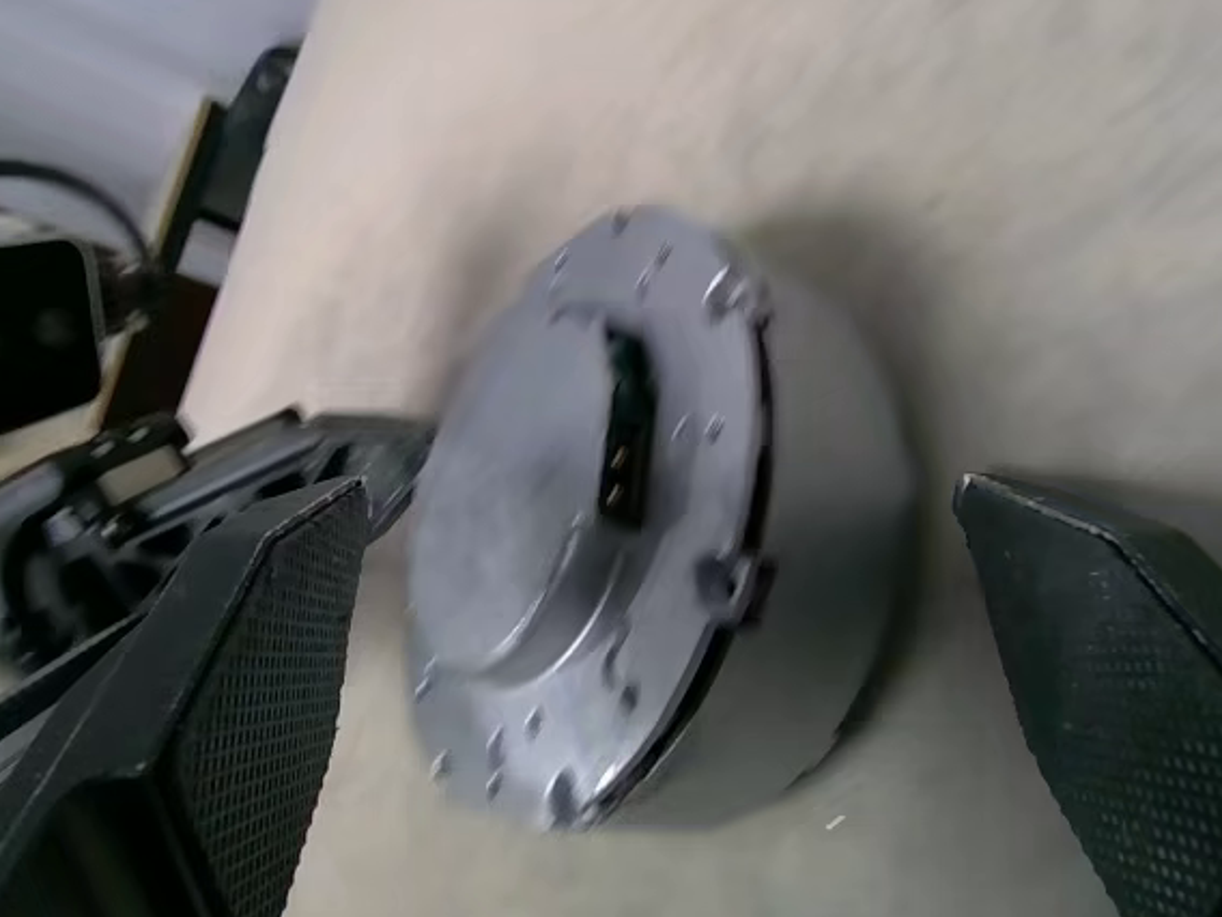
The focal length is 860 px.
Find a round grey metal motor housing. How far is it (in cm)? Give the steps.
Position in the image: (665, 496)
Edge pixels: (547, 825), (763, 271)
Size in the image = √((763 − 547)² + (825 − 271)²) = 595 px
Physical size ≈ 7.0 cm
Depth = focal length × physical size / size in the image = 860 × 7.0 / 595 = 10.1 cm
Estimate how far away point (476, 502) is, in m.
0.12
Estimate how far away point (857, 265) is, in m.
0.13
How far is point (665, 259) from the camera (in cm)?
10.5
